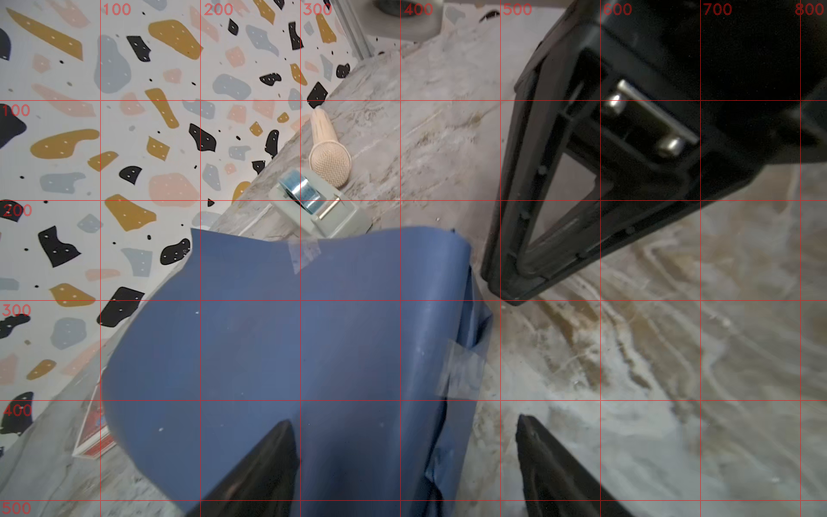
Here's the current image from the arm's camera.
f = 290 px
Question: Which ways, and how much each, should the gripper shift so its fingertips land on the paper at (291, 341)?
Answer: Left: 53 mm; up: 0 mm; forward: 47 mm.

